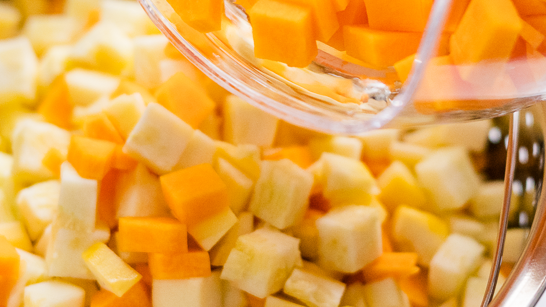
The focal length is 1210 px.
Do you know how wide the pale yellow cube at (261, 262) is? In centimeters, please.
roughly 1.3 centimetres
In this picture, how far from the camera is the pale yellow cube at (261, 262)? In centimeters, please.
Depth: 25.2 centimetres.
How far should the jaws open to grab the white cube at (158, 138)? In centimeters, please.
I'd say 1.3 centimetres.
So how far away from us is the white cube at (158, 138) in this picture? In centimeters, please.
Maybe 25.2 centimetres.
